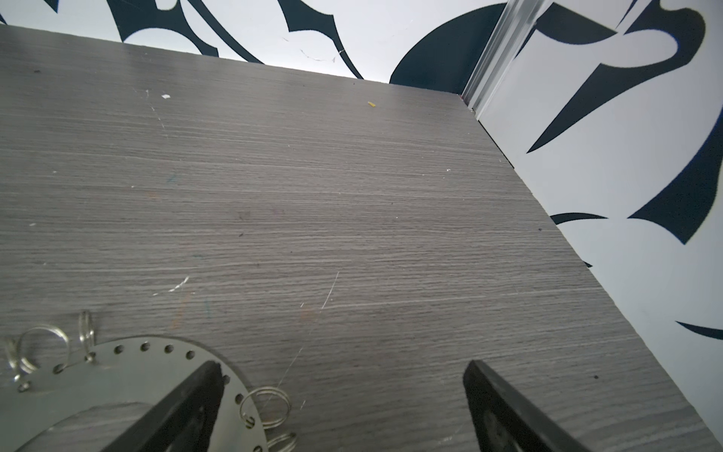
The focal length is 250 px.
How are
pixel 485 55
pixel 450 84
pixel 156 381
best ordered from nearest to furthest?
1. pixel 156 381
2. pixel 485 55
3. pixel 450 84

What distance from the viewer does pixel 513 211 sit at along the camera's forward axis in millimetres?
260

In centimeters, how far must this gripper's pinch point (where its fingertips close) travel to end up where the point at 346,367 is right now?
5.5

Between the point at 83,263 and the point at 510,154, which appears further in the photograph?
the point at 510,154

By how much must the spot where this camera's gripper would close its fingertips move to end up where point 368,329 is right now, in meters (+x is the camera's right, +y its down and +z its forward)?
(0.015, 0.009, 0.065)

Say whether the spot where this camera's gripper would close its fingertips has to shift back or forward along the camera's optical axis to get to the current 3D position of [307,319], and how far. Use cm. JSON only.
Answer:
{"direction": "forward", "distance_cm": 6.2}

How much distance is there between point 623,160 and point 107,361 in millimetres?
444

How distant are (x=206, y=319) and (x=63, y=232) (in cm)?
11.1

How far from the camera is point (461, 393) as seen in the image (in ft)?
0.484

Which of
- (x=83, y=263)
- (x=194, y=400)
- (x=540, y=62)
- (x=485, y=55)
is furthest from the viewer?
(x=485, y=55)

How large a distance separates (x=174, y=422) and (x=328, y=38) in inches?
17.03

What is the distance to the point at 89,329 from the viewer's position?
13.3 cm

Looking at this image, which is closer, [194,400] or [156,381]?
[194,400]

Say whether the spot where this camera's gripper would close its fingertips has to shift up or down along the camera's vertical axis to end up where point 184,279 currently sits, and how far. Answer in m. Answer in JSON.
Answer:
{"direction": "up", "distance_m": 0.021}

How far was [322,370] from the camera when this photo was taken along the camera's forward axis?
0.141 meters

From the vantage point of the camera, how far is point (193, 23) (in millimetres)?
338

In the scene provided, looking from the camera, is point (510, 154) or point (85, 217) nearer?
point (85, 217)

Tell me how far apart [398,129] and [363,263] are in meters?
0.198

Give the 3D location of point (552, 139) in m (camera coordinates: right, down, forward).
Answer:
(0.270, -0.108, 0.329)

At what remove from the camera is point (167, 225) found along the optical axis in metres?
0.176

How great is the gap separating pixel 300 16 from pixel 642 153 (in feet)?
1.372

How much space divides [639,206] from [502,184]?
0.119 metres

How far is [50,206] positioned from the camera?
0.169 m

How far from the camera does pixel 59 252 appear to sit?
153 millimetres

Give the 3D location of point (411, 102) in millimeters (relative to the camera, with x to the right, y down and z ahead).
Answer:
(96, -171, 367)

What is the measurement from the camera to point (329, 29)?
36.3cm

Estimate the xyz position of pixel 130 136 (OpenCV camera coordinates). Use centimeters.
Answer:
(-18.9, -7.6, 22.3)
